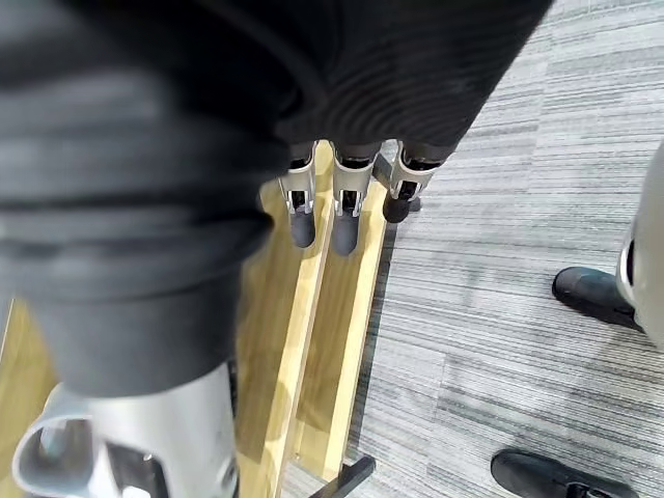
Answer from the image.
**Question:** What distance is point (354, 236) from the camera at in centimetres? No need to be exact. Spell it out.
**Answer:** Eighteen centimetres.

**Question:** What distance is point (535, 400) from the camera at in centimetres? No need to be exact. Spell it out.
**Answer:** Forty-eight centimetres.

**Question:** What distance is point (641, 89) from the camera at in centimetres? No need to be exact. Spell it out.
**Answer:** Forty-six centimetres.

**Question:** What distance is point (625, 363) from the camera at in centimetres? No need to be exact. Spell it out.
**Answer:** Forty-three centimetres.

**Question:** What distance is point (510, 481) from the camera at in centimetres? No need to be exact. Spell it out.
**Answer:** Forty-six centimetres.

